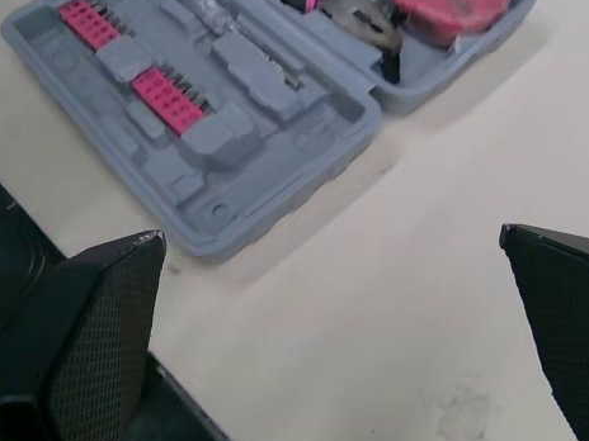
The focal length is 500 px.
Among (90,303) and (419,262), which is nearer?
(90,303)

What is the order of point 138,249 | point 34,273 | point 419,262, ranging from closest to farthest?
1. point 138,249
2. point 419,262
3. point 34,273

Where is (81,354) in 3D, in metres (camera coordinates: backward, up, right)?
(-0.065, -0.017, -0.028)

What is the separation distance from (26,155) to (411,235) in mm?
211

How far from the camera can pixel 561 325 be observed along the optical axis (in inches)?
3.27

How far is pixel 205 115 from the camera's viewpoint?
0.263 m

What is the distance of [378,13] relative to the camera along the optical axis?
0.291 metres

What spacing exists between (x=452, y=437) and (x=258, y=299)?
9.8 centimetres

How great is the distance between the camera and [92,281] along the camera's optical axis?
7.3 cm

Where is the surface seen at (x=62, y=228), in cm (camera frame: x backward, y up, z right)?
(-24.9, -0.4, -11.6)

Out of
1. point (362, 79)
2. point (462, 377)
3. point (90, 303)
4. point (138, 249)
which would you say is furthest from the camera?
point (362, 79)

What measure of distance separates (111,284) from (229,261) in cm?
16.5

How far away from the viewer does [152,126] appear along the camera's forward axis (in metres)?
0.259

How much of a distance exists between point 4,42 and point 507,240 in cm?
33.5

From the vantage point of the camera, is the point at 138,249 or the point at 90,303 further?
the point at 138,249

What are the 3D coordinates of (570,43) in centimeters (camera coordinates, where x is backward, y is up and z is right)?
(-30.3, 10.8, 16.9)

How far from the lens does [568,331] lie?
0.266ft

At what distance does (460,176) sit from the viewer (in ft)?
0.851

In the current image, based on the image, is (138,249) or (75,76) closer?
(138,249)

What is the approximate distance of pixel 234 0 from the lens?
295mm

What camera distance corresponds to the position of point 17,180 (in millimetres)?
262

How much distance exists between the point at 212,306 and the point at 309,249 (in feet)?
0.172

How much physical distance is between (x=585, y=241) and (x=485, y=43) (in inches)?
9.05
